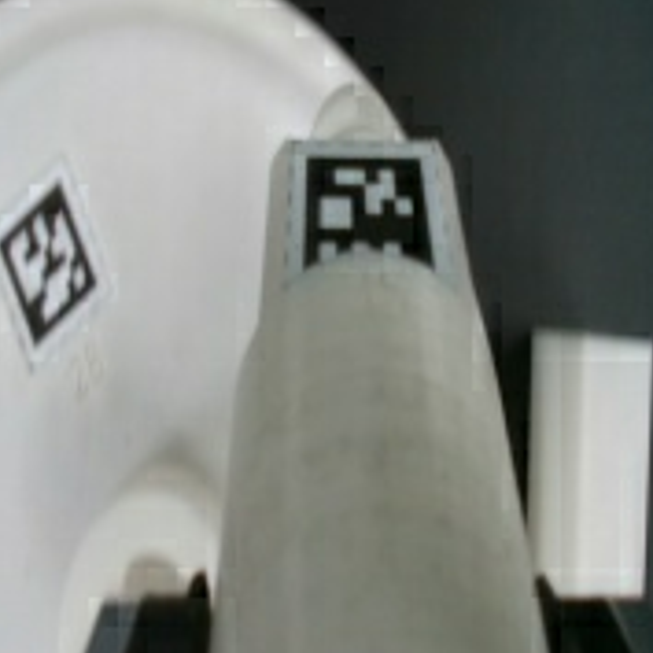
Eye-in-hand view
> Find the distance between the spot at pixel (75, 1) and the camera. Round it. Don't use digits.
Fifteen centimetres.
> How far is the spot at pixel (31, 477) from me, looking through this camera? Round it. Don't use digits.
Sixteen centimetres.
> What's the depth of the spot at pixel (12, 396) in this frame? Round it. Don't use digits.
Sixteen centimetres.
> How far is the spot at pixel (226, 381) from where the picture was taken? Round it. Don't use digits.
Seventeen centimetres.
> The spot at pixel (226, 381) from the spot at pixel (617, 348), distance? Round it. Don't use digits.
Eleven centimetres.
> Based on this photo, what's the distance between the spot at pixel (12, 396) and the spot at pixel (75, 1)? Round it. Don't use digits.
Six centimetres.
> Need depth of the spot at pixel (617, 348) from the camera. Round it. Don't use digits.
Sixteen centimetres.
